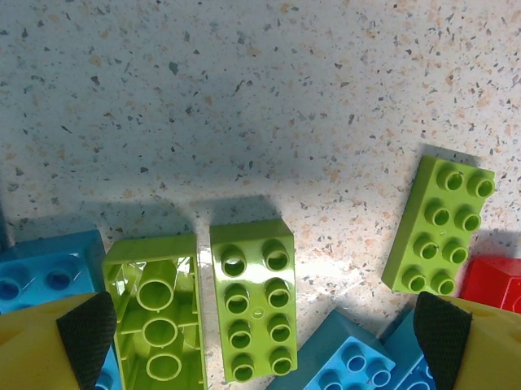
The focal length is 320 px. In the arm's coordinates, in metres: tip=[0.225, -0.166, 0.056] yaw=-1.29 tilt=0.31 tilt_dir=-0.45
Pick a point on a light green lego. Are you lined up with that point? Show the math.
Light green lego: pixel (151, 275)
Spot straight below the gripper: (249, 267)
Gap right in the picture ≈ -0.035 m
Gap up in the picture ≈ 0.001 m
Picture right, in the arm's axes = (cos(yaw), sin(yaw)) = (cos(-1.29), sin(-1.29)) = (0.277, -0.961)
Picture up, in the arm's axes = (-sin(yaw), cos(yaw)) = (0.961, 0.277)
Move = gap right * picture right + gap up * picture up = -0.035 * (0.277, -0.961) + 0.001 * (0.961, 0.277) = (-0.009, 0.034) m
Goal = tip + move = (0.225, -0.166) + (-0.009, 0.034) = (0.216, -0.132) m
Distance to move = sqrt((-0.009)^2 + 0.034^2) = 0.035 m
Lined up (within 0.02 m)? 0.035 >= 0.02, so no
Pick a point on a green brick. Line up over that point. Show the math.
Green brick: pixel (449, 192)
Spot straight below the gripper: (249, 267)
Gap right in the picture ≈ 0.090 m
Gap up in the picture ≈ 0.023 m
Picture right, in the arm's axes = (cos(yaw), sin(yaw)) = (cos(-1.29), sin(-1.29)) = (0.277, -0.961)
Picture up, in the arm's axes = (-sin(yaw), cos(yaw)) = (0.961, 0.277)
Move = gap right * picture right + gap up * picture up = 0.090 * (0.277, -0.961) + 0.023 * (0.961, 0.277) = (0.047, -0.080) m
Goal = tip + move = (0.225, -0.166) + (0.047, -0.080) = (0.272, -0.246) m
Distance to move = sqrt(0.047^2 + (-0.080)^2) = 0.093 m
Already lined up (within 0.02 m)? 0.093 >= 0.02, so no
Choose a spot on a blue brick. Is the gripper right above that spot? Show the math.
Blue brick: pixel (42, 271)
Spot straight below the gripper: (249, 267)
Gap right in the picture ≈ -0.071 m
Gap up in the picture ≈ 0.005 m
Picture right, in the arm's axes = (cos(yaw), sin(yaw)) = (cos(-1.29), sin(-1.29)) = (0.277, -0.961)
Picture up, in the arm's axes = (-sin(yaw), cos(yaw)) = (0.961, 0.277)
Move = gap right * picture right + gap up * picture up = -0.071 * (0.277, -0.961) + 0.005 * (0.961, 0.277) = (-0.015, 0.070) m
Goal = tip + move = (0.225, -0.166) + (-0.015, 0.070) = (0.210, -0.096) m
Distance to move = sqrt((-0.015)^2 + 0.070^2) = 0.072 m
Lined up (within 0.02 m)? 0.072 >= 0.02, so no
